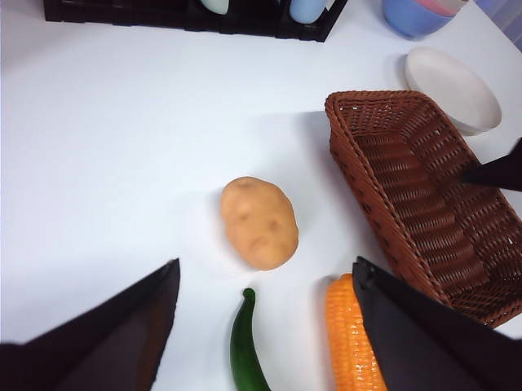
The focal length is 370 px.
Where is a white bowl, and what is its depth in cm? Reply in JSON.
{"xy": [452, 85], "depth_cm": 69.3}
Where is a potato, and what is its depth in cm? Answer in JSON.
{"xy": [258, 221], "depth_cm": 31.3}
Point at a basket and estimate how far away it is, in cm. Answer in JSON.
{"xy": [408, 186], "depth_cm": 47.8}
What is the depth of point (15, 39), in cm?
40.3
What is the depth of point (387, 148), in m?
0.507
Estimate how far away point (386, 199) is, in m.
0.354
